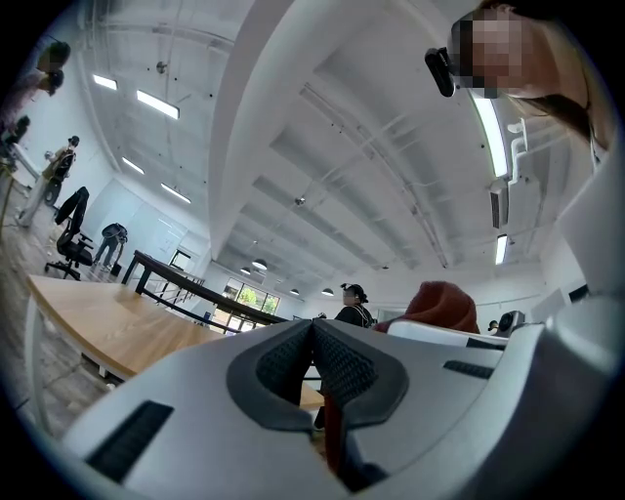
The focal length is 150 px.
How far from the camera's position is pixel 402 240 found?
384.2 centimetres

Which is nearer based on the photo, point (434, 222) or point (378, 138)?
point (378, 138)

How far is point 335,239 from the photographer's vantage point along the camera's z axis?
4589mm

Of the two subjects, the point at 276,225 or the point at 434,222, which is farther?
the point at 276,225

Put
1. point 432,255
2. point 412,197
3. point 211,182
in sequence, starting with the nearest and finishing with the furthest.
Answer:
point 211,182, point 412,197, point 432,255

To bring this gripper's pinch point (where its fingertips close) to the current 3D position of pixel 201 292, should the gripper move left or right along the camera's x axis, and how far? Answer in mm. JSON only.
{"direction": "left", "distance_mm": 933}

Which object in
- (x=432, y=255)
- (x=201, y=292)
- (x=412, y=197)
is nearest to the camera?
(x=201, y=292)

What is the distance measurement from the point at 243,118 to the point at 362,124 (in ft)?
5.580

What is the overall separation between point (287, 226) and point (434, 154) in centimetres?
420.3

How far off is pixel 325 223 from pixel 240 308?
359.6 centimetres

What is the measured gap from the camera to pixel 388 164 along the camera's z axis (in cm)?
218.1

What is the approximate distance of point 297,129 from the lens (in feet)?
7.008

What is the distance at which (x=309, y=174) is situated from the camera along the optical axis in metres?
2.948

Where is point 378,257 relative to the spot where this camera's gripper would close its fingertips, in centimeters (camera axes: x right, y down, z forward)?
(232.4, 21.9, 484.2)

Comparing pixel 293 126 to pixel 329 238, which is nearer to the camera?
pixel 293 126

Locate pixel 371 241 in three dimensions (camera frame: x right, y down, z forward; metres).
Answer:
(1.810, -0.240, 4.326)

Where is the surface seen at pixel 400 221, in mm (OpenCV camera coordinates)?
(2157, -691, 3261)

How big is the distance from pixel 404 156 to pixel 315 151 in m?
1.553

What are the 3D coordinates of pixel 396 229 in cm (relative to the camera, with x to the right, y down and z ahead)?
(223.1, -51.6, 357.4)

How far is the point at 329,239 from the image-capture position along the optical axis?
475.2 centimetres

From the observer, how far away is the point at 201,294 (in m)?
1.056

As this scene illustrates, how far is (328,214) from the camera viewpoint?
3.897m

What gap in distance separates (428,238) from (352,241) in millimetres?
2231

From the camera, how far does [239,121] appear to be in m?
1.034

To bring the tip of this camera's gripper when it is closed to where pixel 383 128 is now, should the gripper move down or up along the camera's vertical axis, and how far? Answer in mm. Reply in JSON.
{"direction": "up", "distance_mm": 1795}

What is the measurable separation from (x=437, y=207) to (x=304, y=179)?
9.727ft

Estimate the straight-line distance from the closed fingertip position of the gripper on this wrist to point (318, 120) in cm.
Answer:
276.9
